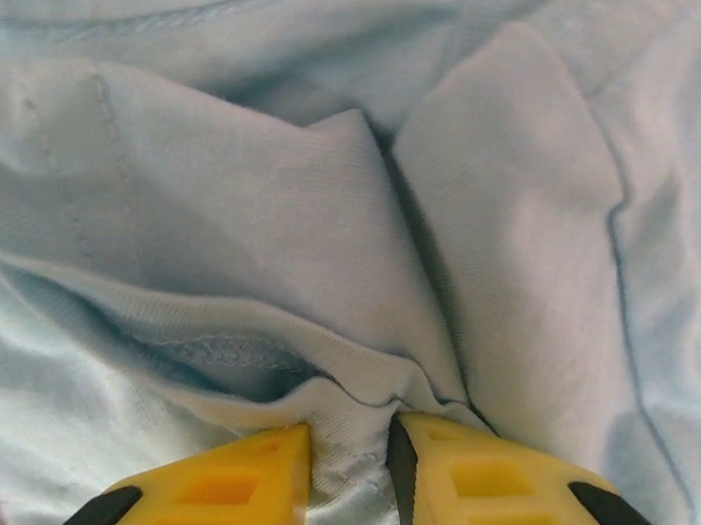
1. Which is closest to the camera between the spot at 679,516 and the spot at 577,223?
spot at 577,223
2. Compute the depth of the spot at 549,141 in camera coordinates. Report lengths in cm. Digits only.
7.1
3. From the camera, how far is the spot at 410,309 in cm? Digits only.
8.1
